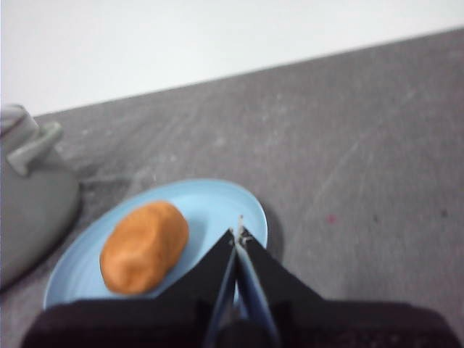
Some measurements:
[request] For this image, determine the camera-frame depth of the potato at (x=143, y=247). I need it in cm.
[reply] about 25.3 cm
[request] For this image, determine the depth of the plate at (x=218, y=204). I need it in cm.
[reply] about 35.0 cm
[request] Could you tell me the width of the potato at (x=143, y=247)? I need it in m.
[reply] about 0.059 m
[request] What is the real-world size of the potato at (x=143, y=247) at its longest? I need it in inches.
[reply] about 3.3 in
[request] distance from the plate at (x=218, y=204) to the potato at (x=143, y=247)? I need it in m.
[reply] about 0.113 m
